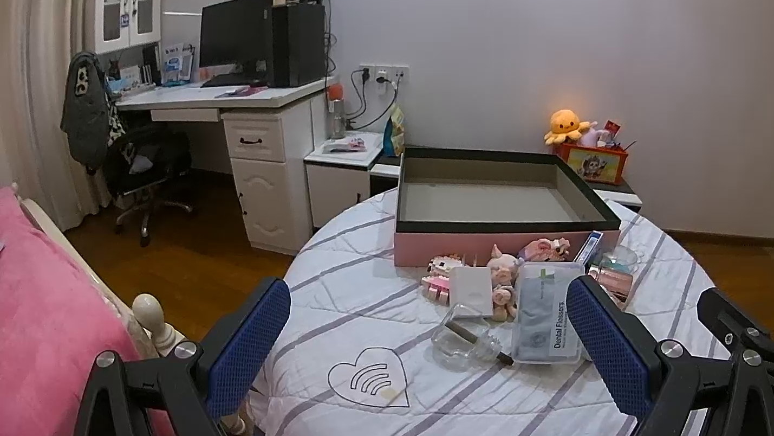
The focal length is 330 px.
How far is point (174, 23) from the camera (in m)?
1.597
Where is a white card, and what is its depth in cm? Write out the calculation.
Position in the image: (470, 288)
Edges: (449, 291), (492, 290)
Size in the image = sqrt((492 - 449)^2 + (291 - 290)^2) = 43 px
Actual size ≈ 4.1 cm
Distance = focal length * actual size / size in the image = 330 * 4.1 / 43 = 31.5 cm
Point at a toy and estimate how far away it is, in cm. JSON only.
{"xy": [542, 249], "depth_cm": 33.6}
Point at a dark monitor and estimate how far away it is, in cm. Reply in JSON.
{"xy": [233, 26], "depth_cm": 138.5}
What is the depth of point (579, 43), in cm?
133.7
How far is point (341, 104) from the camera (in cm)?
153.7
